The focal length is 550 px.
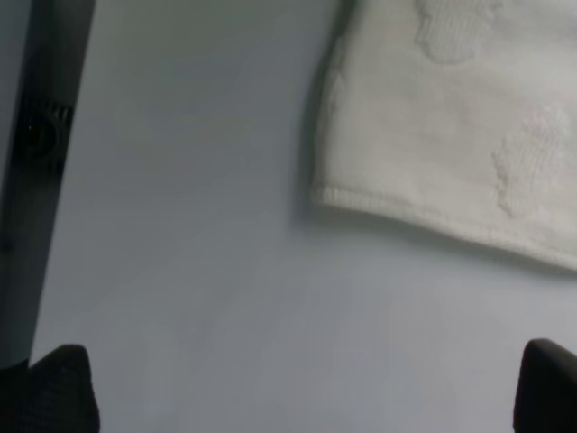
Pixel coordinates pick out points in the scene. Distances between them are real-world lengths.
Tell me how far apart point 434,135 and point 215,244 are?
8.5 centimetres

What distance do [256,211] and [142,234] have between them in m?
0.041

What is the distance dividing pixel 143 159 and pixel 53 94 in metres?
0.356

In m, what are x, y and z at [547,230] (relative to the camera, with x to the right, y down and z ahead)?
(0.095, 0.004, 0.204)

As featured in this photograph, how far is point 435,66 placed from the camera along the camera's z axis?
0.611ft

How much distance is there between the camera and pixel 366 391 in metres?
0.211

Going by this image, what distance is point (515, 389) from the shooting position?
0.708 feet

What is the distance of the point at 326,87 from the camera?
7.24 inches

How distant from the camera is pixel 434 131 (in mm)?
191

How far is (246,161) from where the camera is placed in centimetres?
19.2

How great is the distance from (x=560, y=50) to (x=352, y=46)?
0.241 ft

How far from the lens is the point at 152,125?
0.619 feet

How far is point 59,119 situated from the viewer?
496mm

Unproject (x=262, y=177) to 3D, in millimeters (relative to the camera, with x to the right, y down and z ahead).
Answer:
(-10, -15, 194)

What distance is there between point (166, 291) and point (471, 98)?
0.127 m

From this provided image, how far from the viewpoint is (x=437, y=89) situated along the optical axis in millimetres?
188

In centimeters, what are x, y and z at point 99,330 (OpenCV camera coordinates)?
(-6.9, 4.0, 20.0)

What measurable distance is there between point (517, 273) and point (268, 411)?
0.352ft
